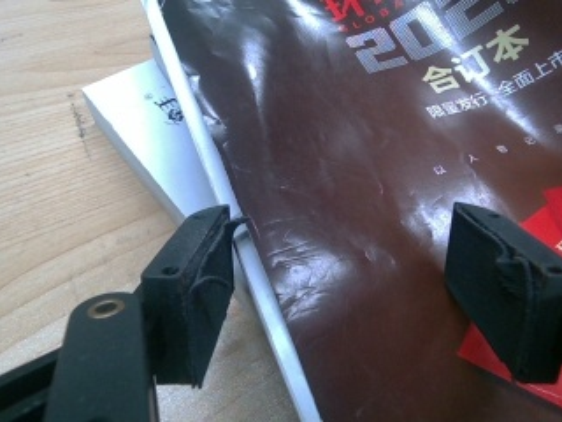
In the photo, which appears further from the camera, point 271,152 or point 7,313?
point 7,313

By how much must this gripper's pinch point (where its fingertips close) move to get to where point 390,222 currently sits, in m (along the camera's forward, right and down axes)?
(-0.012, 0.014, -0.004)

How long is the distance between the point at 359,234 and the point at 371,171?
22 mm

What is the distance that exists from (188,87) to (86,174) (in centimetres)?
7.0

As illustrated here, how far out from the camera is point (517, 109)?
0.131 m

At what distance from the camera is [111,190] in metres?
0.159

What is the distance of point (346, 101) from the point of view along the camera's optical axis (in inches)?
5.15

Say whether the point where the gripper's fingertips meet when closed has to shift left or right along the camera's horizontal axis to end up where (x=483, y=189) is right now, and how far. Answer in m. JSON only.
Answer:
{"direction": "right", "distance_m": 0.045}

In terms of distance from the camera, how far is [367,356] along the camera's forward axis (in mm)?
86

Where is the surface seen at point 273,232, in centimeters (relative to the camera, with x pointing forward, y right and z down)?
(9.5, -0.2, 0.5)

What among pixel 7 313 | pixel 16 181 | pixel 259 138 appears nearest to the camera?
pixel 259 138

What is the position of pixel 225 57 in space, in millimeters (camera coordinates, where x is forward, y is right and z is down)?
(136, -19, -54)

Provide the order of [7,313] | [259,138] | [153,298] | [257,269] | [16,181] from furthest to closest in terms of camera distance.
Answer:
[16,181] > [7,313] > [259,138] > [257,269] > [153,298]

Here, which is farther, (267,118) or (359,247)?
(267,118)

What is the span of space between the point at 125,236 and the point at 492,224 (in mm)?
126

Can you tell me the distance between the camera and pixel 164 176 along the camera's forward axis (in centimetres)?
13.9

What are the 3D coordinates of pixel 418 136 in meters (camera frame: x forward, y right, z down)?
(0.122, 0.045, -0.024)

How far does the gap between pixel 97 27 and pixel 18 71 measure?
0.047 m

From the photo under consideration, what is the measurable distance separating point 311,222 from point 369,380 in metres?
0.040

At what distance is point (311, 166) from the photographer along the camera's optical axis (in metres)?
0.109

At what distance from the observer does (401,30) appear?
15.8 cm

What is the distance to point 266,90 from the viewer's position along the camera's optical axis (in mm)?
128

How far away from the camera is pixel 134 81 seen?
16.3cm

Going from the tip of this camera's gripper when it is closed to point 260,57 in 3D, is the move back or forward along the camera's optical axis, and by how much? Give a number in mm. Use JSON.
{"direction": "forward", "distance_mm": 26}

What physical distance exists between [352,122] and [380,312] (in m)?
0.063

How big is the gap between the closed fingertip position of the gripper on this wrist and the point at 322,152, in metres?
0.025

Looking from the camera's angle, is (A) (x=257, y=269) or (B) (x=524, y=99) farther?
(B) (x=524, y=99)
